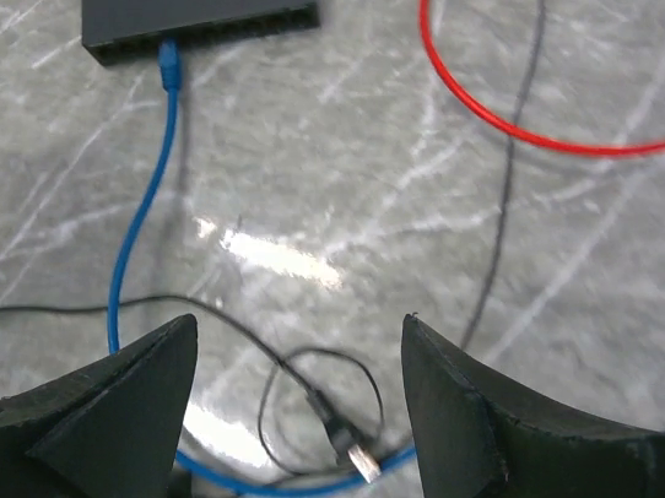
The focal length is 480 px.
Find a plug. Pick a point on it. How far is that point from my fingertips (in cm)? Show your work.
Where the fingertips would meet: at (296, 329), depth ≈ 14.9 cm
Plug: at (349, 440), depth ≈ 25.9 cm
Forward = object depth − fingertip depth = 25.9 − 14.9 = 11.0 cm
Right of the fingertips ≈ 2.4 cm
Down from the fingertips ≈ 7.4 cm
Distance = √(forward² + right² + down²) = √(11.0² + 2.4² + 7.4²) = 13.5 cm
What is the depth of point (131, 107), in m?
0.334
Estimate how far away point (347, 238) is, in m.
0.298
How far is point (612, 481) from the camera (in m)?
0.047
